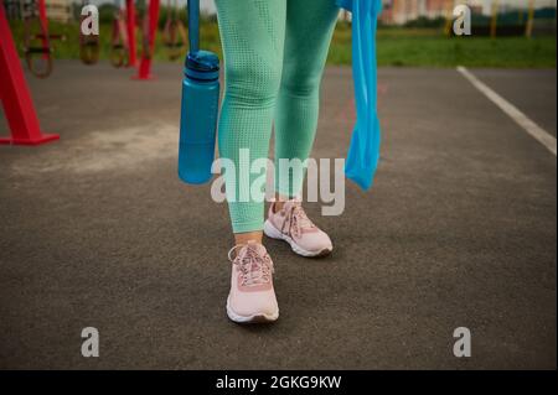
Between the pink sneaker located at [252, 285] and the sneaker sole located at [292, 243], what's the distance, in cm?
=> 32.4 cm
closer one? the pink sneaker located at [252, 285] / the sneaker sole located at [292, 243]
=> the pink sneaker
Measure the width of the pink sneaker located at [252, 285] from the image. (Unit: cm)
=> 8.2 cm
